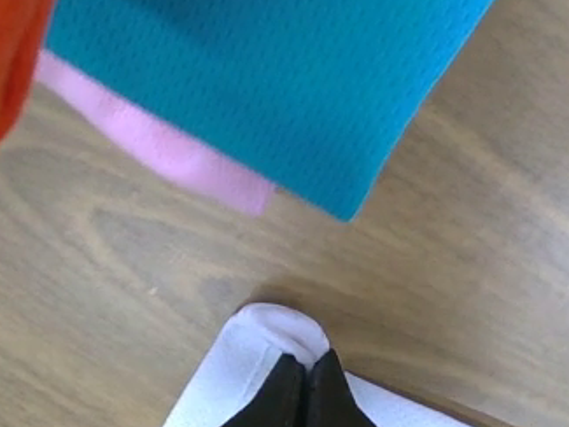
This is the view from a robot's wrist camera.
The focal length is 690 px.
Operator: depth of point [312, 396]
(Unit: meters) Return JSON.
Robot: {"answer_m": 0.113}
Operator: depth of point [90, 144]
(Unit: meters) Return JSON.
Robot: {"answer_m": 0.151}
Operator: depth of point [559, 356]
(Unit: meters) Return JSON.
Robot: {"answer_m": 0.143}
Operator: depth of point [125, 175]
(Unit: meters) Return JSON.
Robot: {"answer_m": 0.151}
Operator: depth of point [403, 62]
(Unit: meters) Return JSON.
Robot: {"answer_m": 0.077}
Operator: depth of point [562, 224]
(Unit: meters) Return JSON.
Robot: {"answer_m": 0.139}
